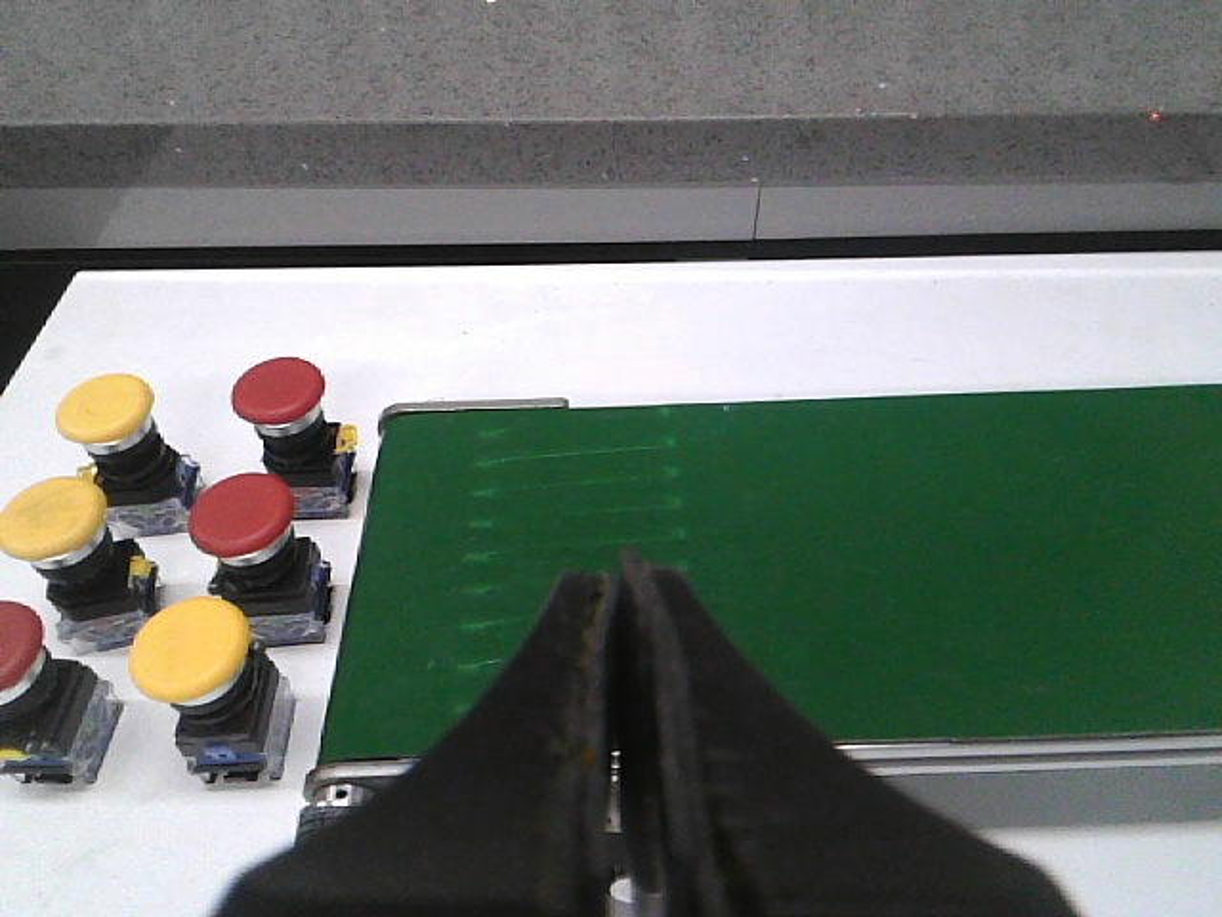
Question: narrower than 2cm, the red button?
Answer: No

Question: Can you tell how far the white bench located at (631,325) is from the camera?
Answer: 53.1cm

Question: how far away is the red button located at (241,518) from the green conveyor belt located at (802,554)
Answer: 20.6cm

